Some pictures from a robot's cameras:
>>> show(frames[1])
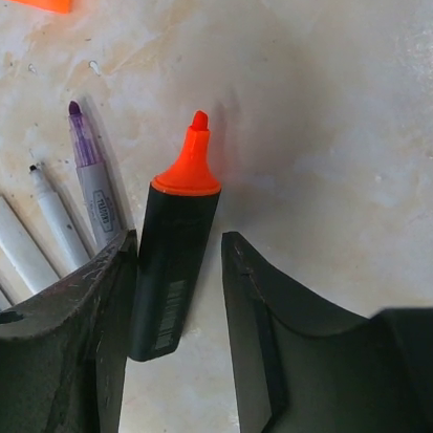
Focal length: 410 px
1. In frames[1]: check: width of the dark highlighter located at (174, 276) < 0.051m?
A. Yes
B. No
A
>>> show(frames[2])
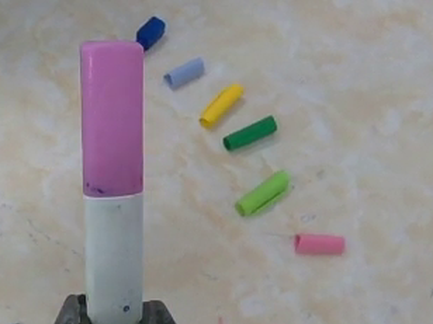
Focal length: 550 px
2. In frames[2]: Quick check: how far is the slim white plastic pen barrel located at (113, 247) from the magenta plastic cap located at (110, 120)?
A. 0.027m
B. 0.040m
A
